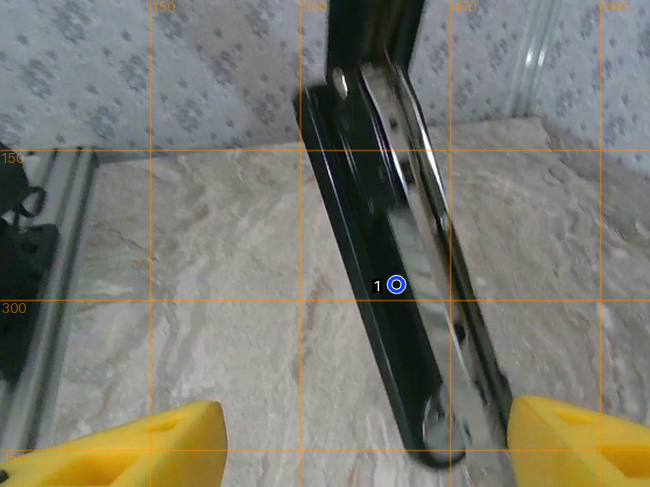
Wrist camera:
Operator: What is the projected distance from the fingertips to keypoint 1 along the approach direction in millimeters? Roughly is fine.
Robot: 62 mm
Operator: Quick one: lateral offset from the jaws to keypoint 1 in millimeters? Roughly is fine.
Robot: right 10 mm
